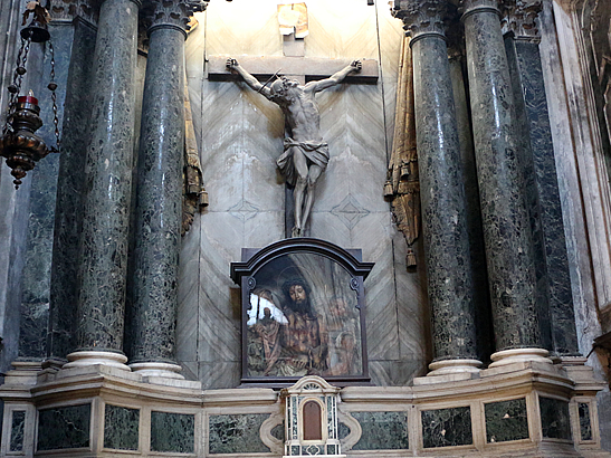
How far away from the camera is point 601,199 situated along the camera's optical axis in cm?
878

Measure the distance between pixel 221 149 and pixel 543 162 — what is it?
11.8 feet

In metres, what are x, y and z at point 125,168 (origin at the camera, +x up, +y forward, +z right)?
(0.58, 8.13, -1.72)

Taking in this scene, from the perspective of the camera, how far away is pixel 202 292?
9206 mm

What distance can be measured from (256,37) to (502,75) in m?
3.16

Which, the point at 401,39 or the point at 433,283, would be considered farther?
the point at 401,39

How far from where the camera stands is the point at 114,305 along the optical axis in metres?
7.73

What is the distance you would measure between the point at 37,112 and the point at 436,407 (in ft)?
14.4

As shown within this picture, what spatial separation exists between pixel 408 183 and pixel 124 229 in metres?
3.26

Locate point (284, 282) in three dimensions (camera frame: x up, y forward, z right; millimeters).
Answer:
(-528, 8468, -211)

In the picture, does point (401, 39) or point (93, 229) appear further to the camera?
point (401, 39)

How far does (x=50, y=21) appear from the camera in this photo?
29.0 ft

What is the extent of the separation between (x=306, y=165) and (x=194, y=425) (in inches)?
123

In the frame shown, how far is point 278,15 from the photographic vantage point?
10.3 metres

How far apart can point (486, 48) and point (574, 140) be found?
1419 millimetres

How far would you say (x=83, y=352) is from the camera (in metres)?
7.50

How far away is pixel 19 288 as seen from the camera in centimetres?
821

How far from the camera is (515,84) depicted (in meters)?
9.14

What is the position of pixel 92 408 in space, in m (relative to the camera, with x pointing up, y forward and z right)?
(-1.48, 7.04, -1.76)

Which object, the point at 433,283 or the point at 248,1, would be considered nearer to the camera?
the point at 433,283

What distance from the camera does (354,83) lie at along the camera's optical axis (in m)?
10.1
